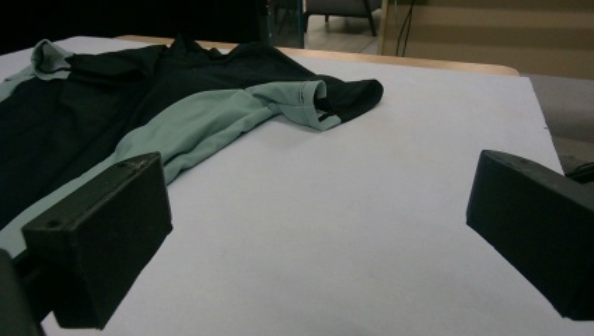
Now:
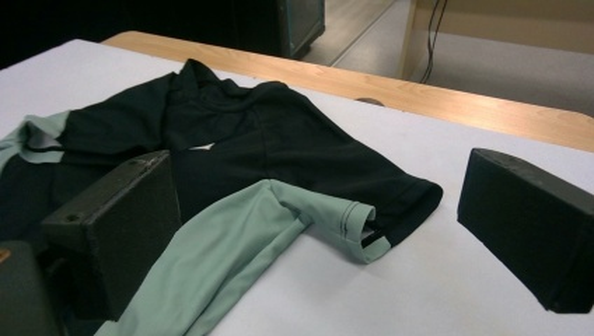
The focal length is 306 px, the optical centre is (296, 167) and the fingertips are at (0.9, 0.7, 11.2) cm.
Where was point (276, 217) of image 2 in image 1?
[248, 104]
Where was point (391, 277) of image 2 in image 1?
[341, 137]
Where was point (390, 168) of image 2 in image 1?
[343, 83]
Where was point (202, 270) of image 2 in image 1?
[185, 127]
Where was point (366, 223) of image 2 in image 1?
[318, 96]
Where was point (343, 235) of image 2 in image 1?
[301, 105]
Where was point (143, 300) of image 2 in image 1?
[136, 137]
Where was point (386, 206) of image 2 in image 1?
[338, 100]
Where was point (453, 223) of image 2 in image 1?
[392, 110]
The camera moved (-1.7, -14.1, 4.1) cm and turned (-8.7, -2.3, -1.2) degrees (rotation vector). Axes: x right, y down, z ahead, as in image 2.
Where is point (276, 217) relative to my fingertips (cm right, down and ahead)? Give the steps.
Same point in image 1: (248, 104)
Lens distortion: small
Without the rotation = (248, 104) rotated by (8.7, 2.3, 1.2) degrees = (261, 53)
Parallax in y = 53 - 217 = -164 px
Pixels from centre = 53 - 167 = -114 px
Depth = (focal length · move down - pixels from centre · move ahead) / parallax = (306 · (-14.1) - (-114) · 4.1) / (-164) = (-4314.6 - (-467.4)) / (-164) = -3847.2 / (-164) = 23.5 cm
Right of the camera = (x - centre x) · depth / focal length = (276 - 296) · 23.5 / 306 = -1.5 cm
Down from the camera = (y - centre y) · depth / focal length = (217 - 167) · 23.5 / 306 = 3.8 cm
From the fingertips = (right, down, depth) - fingertips = (-1.5, 3.8, 23.5) - (0.9, 0.7, 11.2) = (-2.4, 3.1, 12.3) cm
Would the fingertips close on that exact spot? no
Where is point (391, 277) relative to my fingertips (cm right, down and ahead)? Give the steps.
Same point in image 1: (341, 137)
Lens distortion: small
Without the rotation = (341, 137) rotated by (8.7, 2.3, 1.2) degrees = (356, 90)
Parallax in y = 90 - 277 = -187 px
Pixels from centre = 90 - 167 = -77 px
Depth = (focal length · move down - pixels from centre · move ahead) / parallax = (306 · (-14.1) - (-77) · 4.1) / (-187) = (-4314.6 - (-315.7)) / (-187) = -3998.9 / (-187) = 21.4 cm
Right of the camera = (x - centre x) · depth / focal length = (391 - 296) · 21.4 / 306 = 6.6 cm
Down from the camera = (y - centre y) · depth / focal length = (277 - 167) · 21.4 / 306 = 7.7 cm
From the fingertips = (right, down, depth) - fingertips = (6.6, 7.7, 21.4) - (0.9, 0.7, 11.2) = (5.7, 7.0, 10.2) cm
Would the fingertips close on that exact spot? no
